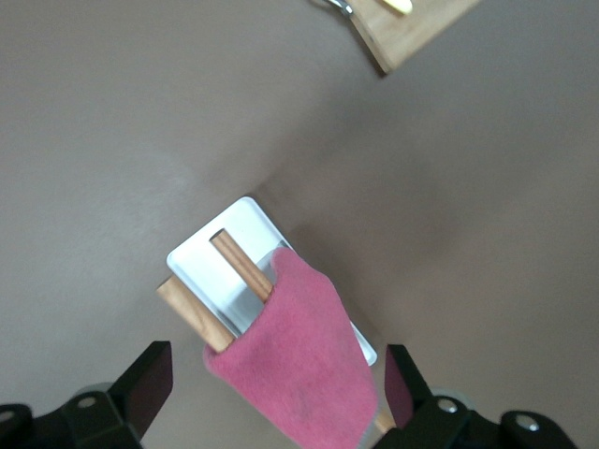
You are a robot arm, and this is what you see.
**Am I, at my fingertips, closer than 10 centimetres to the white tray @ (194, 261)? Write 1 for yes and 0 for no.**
0

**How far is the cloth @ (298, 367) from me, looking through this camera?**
about 27.3 centimetres

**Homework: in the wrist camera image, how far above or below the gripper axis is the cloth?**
5.2 centimetres down

